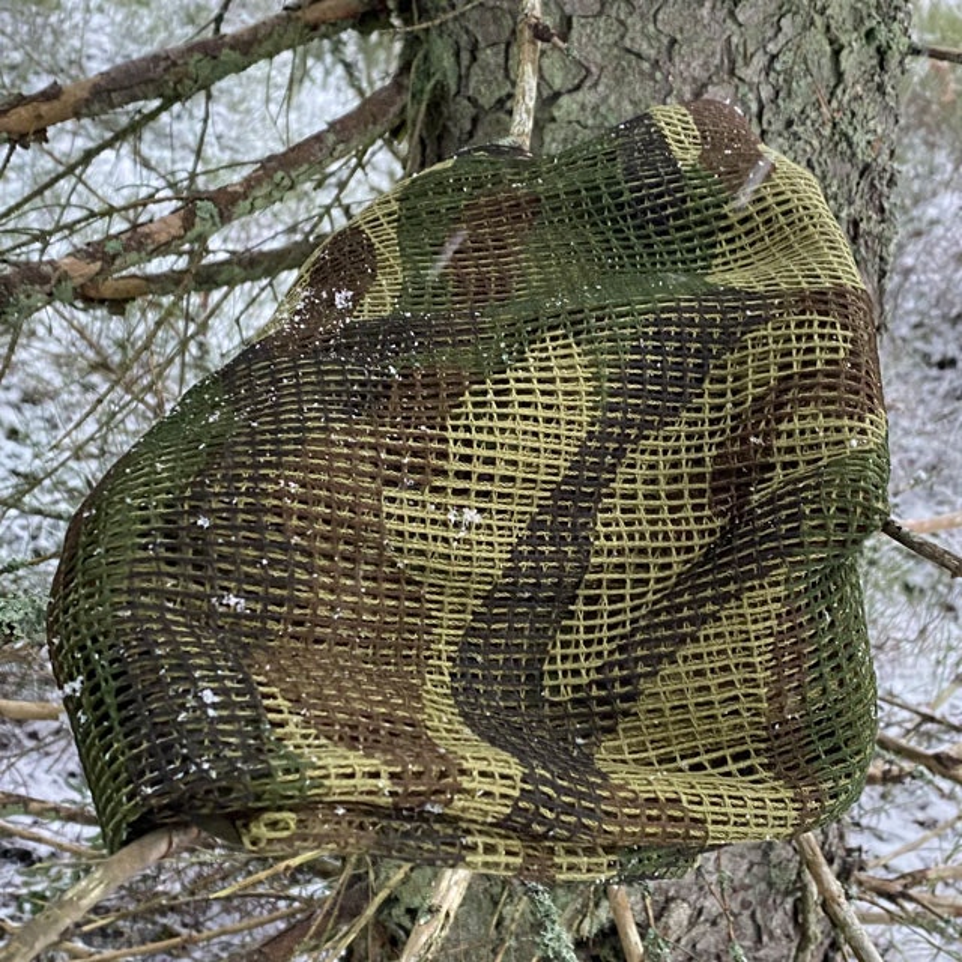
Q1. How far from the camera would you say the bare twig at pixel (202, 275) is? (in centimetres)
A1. 77.2 cm.

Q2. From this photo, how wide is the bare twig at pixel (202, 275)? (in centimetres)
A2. 1.1 cm.

